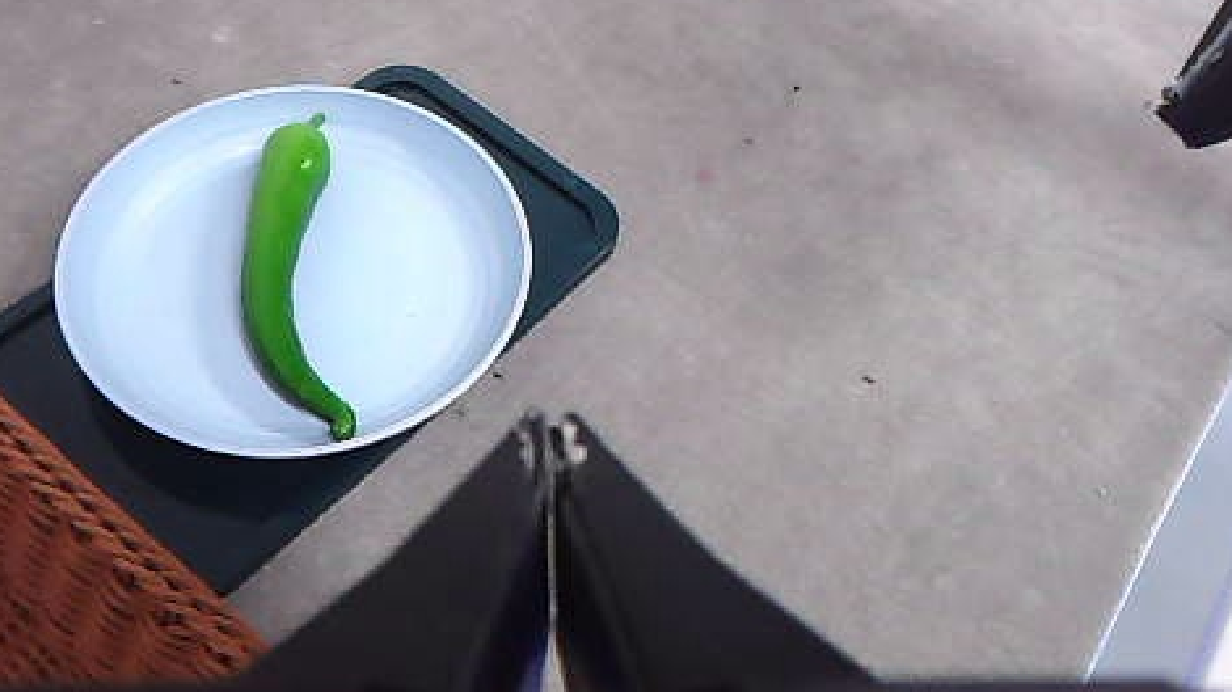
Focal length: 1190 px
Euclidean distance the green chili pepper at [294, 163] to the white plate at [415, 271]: 7.4 centimeters
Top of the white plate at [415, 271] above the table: 2.0 centimeters
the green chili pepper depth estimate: 54.1 centimeters
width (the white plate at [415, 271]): 19.9 centimeters
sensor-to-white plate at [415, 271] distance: 54.0 centimeters
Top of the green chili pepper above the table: 2.9 centimeters
